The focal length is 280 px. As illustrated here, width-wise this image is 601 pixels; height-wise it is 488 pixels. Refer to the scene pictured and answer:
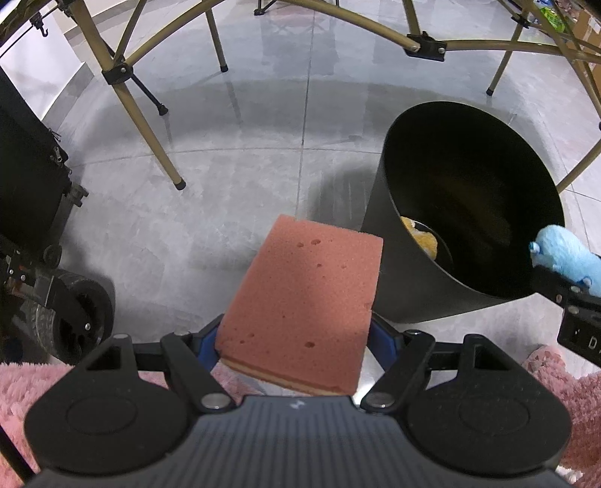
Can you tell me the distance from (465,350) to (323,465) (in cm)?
6.3

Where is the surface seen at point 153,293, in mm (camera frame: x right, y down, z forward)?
(-275, 80, 474)

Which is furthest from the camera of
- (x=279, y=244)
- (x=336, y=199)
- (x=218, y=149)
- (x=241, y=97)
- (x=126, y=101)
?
(x=241, y=97)

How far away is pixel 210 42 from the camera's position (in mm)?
765

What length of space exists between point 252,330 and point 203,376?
54 millimetres

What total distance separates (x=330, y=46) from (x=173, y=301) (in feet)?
2.745

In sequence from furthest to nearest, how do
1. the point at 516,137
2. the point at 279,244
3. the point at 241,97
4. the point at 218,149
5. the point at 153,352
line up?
the point at 241,97, the point at 218,149, the point at 516,137, the point at 279,244, the point at 153,352

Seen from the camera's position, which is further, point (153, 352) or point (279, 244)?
point (279, 244)

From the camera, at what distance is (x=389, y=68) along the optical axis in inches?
26.01

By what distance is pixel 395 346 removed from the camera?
0.333 feet

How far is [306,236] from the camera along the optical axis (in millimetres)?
165

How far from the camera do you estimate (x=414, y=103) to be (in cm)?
60.6

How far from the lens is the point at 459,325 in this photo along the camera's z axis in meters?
0.428

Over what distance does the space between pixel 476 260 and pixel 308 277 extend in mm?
366

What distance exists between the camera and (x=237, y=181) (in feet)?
1.786

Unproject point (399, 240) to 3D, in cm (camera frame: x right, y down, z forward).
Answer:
(8.0, -0.8, 21.4)

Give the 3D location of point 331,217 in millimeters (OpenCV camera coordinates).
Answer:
(59, -61, 507)

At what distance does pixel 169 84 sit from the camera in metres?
0.688

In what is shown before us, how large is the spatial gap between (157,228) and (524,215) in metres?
0.621

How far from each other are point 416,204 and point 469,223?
0.100 metres

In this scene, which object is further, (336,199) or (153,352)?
(336,199)

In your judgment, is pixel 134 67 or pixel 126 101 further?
pixel 134 67

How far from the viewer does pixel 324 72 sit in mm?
656
